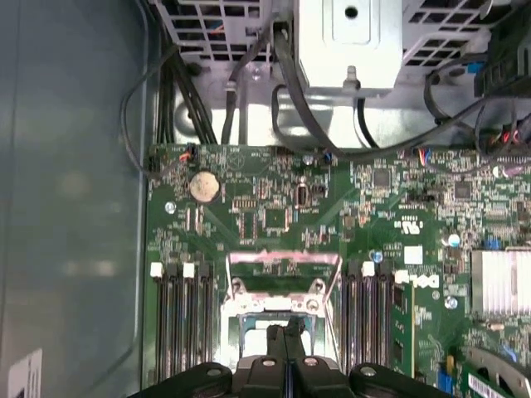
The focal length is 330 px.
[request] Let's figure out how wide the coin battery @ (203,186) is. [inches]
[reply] I'd estimate 0.8 in.
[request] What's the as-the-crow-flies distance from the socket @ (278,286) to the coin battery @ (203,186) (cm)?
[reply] approx 8.5 cm
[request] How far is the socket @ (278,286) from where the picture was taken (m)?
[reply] Approximately 0.226 m.
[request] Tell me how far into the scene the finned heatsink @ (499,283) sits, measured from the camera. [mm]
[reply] It's about 220 mm away.
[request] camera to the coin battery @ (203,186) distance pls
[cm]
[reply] Looks like 22.3 cm.
